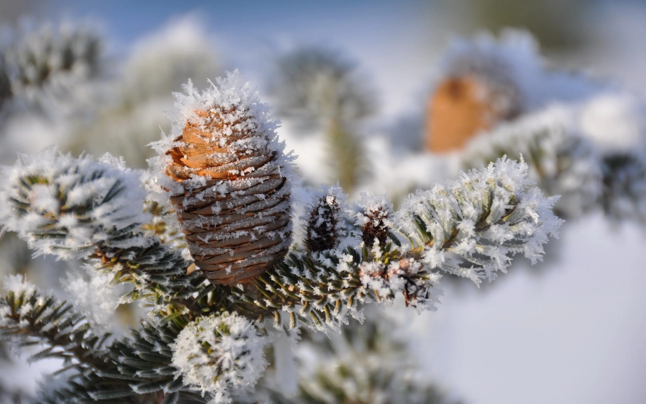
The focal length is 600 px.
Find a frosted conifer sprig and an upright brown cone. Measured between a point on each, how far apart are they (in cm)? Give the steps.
Frosted conifer sprig: at (411, 267), depth ≈ 15.8 cm
Upright brown cone: at (230, 187), depth ≈ 16.7 cm
Gap across the image ≈ 5.4 cm
Depth gap = 16.7 − 15.8 = 0.9 cm
Distance = √(gap across the image² + depth gap²) = √(5.4² + 0.9²) = 5.5 cm
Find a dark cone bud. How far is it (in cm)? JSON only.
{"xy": [374, 219], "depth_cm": 16.7}
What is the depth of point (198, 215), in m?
0.17
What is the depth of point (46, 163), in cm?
14.9
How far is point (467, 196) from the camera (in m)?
0.16
